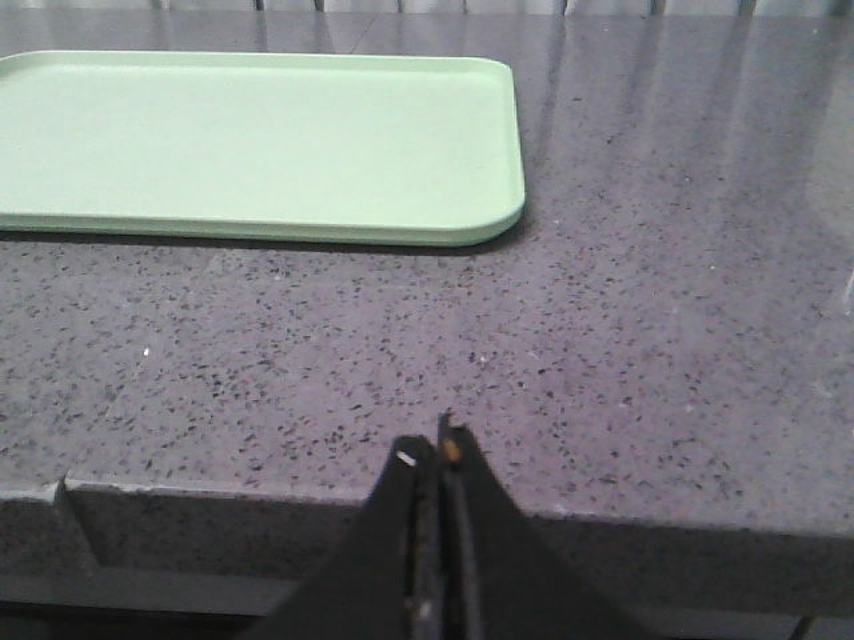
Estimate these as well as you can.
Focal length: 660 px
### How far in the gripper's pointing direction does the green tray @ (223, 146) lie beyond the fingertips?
Close to 0.279 meters.

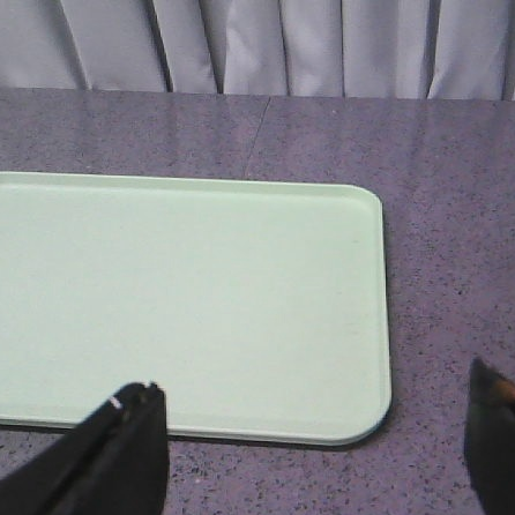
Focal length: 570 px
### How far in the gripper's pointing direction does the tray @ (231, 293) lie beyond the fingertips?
Close to 0.275 meters.

